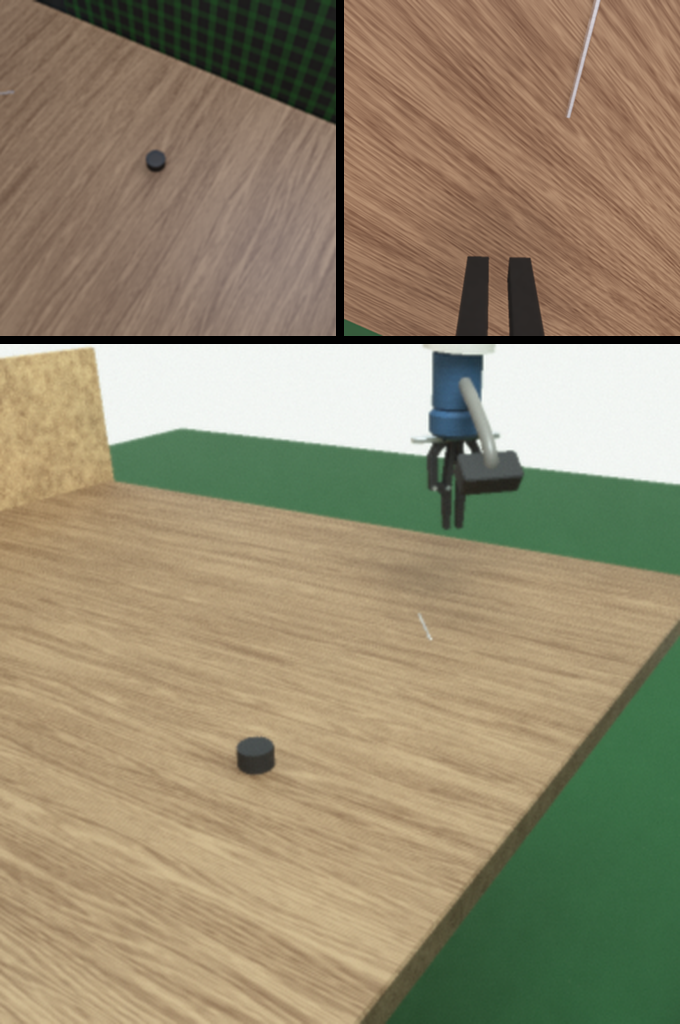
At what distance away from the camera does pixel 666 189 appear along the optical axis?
0.737ft

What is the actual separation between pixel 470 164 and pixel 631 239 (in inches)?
5.36

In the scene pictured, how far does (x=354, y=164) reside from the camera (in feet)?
0.671

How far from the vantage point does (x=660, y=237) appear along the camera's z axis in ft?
0.826

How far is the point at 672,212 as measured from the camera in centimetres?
23.7

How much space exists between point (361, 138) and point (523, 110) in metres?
0.098

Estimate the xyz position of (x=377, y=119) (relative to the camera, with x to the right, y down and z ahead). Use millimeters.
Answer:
(-77, -28, 187)

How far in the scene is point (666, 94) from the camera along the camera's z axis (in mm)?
185

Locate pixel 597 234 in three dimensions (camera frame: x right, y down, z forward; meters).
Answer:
(0.063, 0.049, 0.248)

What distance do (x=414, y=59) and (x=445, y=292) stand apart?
20.2 centimetres

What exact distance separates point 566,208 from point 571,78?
9.3 centimetres

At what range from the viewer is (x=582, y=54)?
16.7 cm

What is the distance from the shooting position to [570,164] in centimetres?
21.0

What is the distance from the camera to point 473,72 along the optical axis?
6.81 inches

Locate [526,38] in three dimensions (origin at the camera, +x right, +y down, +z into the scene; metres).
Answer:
(0.007, -0.064, 0.164)

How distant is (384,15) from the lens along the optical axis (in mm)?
155
